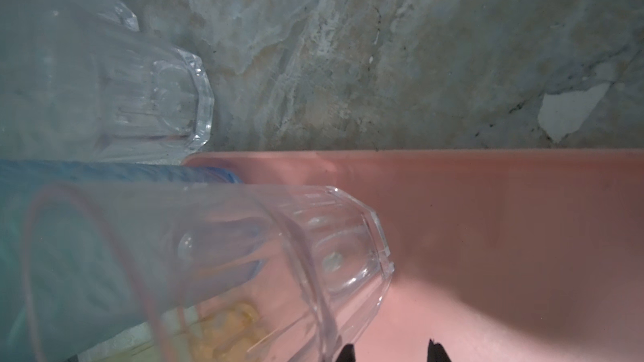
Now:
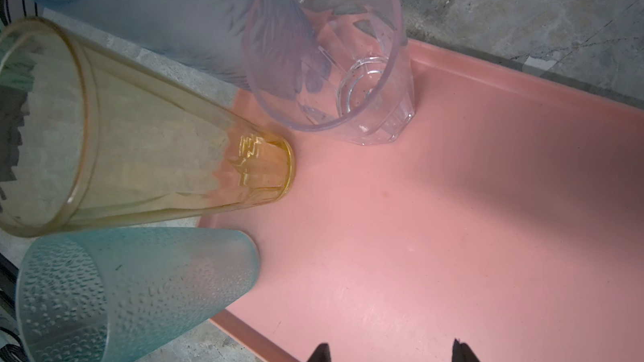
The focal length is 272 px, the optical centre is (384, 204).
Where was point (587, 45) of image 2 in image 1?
out of view
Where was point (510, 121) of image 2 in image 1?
[548, 228]
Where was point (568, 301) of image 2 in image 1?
out of view
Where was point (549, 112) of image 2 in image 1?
[629, 192]
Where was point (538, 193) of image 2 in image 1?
out of view
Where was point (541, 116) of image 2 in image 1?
[615, 204]
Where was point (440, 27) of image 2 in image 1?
[374, 103]
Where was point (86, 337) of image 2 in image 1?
out of view
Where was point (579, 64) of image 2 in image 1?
out of view
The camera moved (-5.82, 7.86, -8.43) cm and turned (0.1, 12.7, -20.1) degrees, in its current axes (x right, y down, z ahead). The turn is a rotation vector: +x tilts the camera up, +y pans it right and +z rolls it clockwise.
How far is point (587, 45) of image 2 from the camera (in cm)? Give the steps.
Match in image 1: out of view, so can't triangulate
Depth ≈ 18.1 cm
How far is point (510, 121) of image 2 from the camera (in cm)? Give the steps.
Match in image 1: (548, 228)
Lens distortion: small
With the camera's turn undone = (548, 228) rotated by (-0.1, -12.7, 20.1) degrees = (460, 266)
Disparity in y = 266 - 121 = 145 px
Pixels from centre = 266 - 204 = 62 px
Depth = (focal length * move down - pixels from centre * move ahead) / disparity = (272 * 7.86 - 62 * (-8.43)) / 145 = (2137.92 - (-522.66)) / 145 = 2660.58 / 145 = 18.3 cm
